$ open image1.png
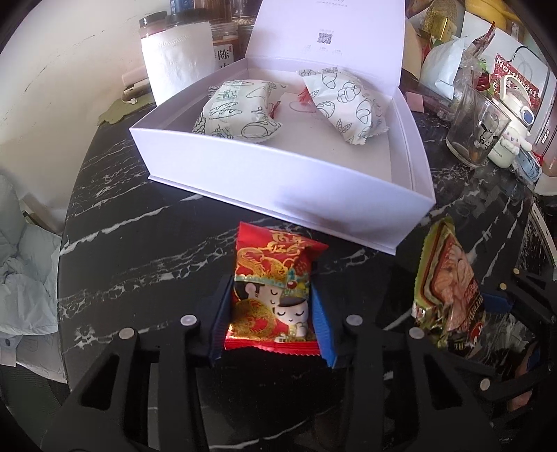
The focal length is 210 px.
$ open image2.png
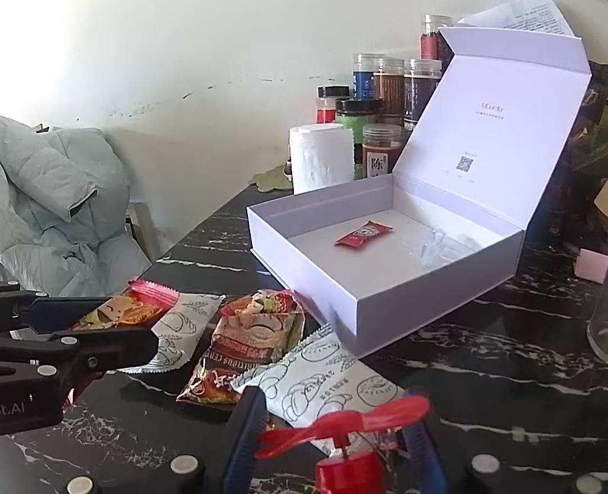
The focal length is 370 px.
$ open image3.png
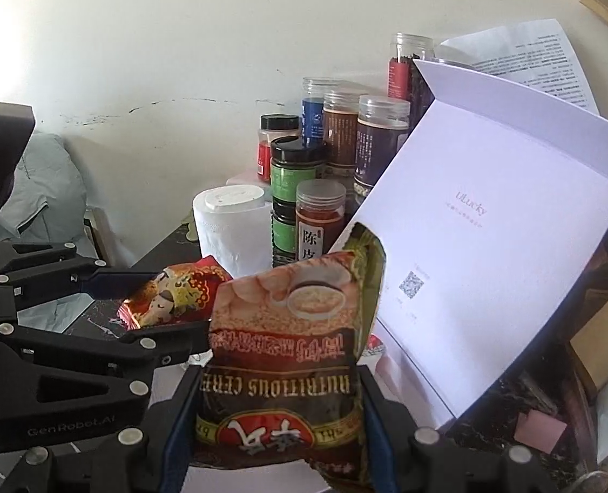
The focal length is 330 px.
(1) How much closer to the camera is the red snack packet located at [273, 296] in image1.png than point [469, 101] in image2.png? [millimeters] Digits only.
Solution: 332
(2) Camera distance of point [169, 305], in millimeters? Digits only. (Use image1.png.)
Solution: 118
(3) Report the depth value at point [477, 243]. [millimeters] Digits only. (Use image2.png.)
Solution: 398
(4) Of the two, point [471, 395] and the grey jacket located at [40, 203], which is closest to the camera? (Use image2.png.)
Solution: point [471, 395]
